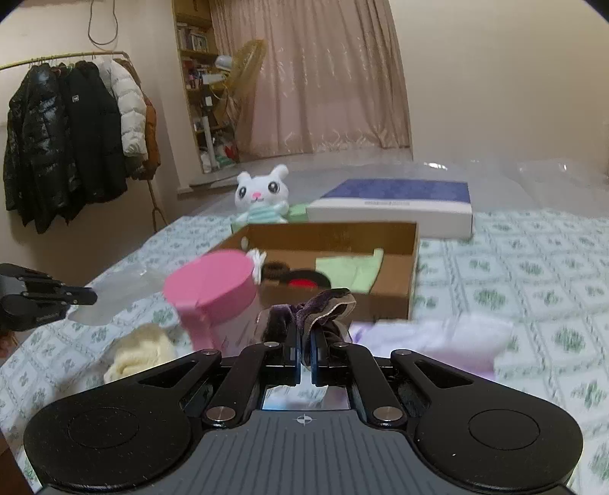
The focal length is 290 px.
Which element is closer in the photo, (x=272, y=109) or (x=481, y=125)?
(x=481, y=125)

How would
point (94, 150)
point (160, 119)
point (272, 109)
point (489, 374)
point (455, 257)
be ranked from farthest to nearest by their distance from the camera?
point (272, 109), point (160, 119), point (94, 150), point (455, 257), point (489, 374)

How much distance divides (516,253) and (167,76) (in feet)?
6.91

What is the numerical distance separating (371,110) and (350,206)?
5.331 ft

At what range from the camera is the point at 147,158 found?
3.759 ft

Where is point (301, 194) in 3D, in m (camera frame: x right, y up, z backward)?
(-0.011, 0.232, -0.952)

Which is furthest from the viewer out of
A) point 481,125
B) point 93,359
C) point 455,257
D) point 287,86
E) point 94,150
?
point 287,86

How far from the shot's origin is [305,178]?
1170 mm

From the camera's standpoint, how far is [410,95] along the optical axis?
1101 millimetres

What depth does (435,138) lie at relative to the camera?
1161 millimetres

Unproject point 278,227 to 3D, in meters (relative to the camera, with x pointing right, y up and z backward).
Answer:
(-0.051, 0.068, -0.558)

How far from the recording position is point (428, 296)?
0.37 meters

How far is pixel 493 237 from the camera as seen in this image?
1.559 feet

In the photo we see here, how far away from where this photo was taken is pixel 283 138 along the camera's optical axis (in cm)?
214.5

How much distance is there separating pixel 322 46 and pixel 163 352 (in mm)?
2223

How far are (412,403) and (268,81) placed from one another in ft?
7.92

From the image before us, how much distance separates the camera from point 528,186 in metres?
0.73

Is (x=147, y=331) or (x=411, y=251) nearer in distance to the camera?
(x=147, y=331)

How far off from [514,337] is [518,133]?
1282mm

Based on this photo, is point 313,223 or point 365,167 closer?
point 313,223

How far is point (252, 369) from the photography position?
3.25 inches

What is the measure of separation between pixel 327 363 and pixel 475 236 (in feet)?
1.72

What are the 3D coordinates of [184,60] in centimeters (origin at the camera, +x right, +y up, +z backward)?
(-92.9, 156.5, -164.4)
